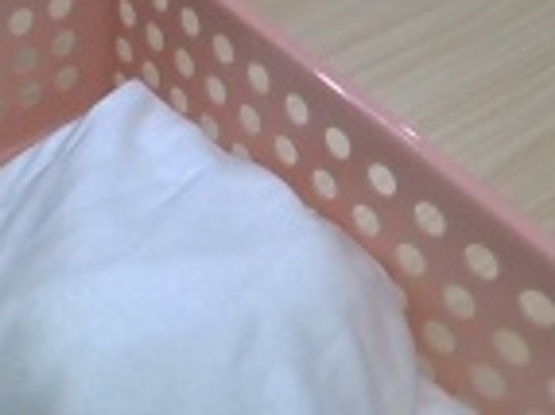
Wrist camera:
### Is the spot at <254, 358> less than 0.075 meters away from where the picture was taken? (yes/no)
No

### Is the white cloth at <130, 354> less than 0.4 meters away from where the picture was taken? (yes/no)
Yes

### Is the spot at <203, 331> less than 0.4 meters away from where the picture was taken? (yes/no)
Yes

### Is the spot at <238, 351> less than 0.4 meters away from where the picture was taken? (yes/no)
Yes

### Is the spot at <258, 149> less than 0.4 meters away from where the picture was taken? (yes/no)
Yes

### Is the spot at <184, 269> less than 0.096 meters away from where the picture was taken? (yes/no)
No

